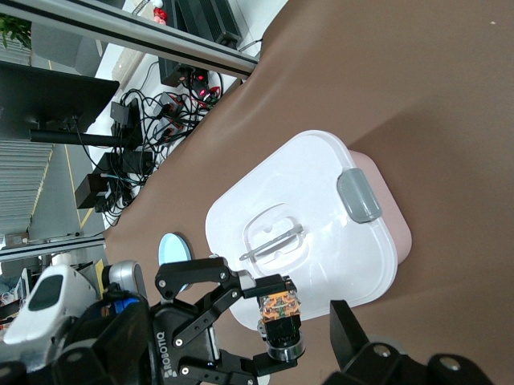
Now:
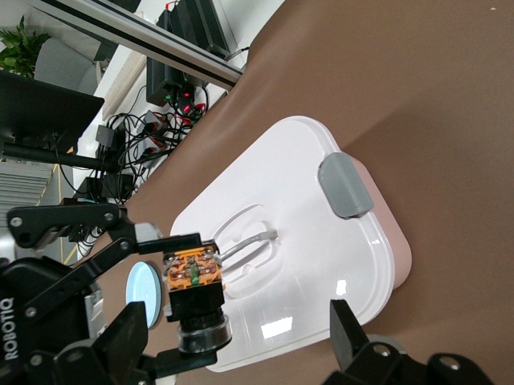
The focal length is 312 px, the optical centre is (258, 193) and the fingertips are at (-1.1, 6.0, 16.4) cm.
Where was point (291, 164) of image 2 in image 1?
[313, 173]
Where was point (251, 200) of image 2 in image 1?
[278, 199]
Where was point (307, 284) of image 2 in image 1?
[328, 269]
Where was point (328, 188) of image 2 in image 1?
[345, 197]
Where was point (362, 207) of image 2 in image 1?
[373, 215]
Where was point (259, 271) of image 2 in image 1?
[288, 256]
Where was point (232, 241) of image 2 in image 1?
[263, 231]
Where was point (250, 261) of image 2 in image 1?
[280, 249]
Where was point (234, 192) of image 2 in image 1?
[263, 191]
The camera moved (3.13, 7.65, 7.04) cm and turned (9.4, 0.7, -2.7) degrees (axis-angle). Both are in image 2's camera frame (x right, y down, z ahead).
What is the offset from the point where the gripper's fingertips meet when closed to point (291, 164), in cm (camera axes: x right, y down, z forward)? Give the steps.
Match in image 1: (313, 173)
Lens distortion: small
With the camera's turn undone = (313, 173) rotated by (-9.4, -0.7, 2.7) degrees = (309, 227)
Shift in y = 227 - 164 = 63 px
Pixels from centre = 227 - 193 = 34 px
Depth = (focal length * move down - pixels from centre * move ahead) / shift = (312 * 7.65 - 34 * 7.04) / 63 = (2386.8 - 239.36) / 63 = 2147.44 / 63 = 34.1 cm
Right of the camera: about 3.5 cm
Down from the camera: about -3.3 cm
From the fingertips = (right, down, depth) - fingertips = (3.5, -3.3, 34.1) - (-1.1, 6.0, 16.4) = (4.6, -9.3, 17.7) cm
Would the fingertips close on that exact spot? no
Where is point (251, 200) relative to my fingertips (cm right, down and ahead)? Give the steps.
Match in image 1: (278, 199)
Lens distortion: small
With the camera's turn undone = (278, 199) rotated by (-9.4, -0.7, 2.7) degrees = (273, 252)
Shift in y = 252 - 200 = 52 px
Pixels from centre = 252 - 193 = 59 px
Depth = (focal length * move down - pixels from centre * move ahead) / shift = (312 * 7.65 - 59 * 7.04) / 52 = (2386.8 - 415.36) / 52 = 1971.44 / 52 = 37.9 cm
Right of the camera = (x - centre x) * depth / focal length = (251 - 258) * 37.9 / 312 = -0.9 cm
Down from the camera = (y - centre y) * depth / focal length = (200 - 193) * 37.9 / 312 = 0.9 cm
From the fingertips = (right, down, depth) - fingertips = (-0.9, 0.9, 37.9) - (-1.1, 6.0, 16.4) = (0.2, -5.1, 21.5) cm
Would the fingertips close on that exact spot? no
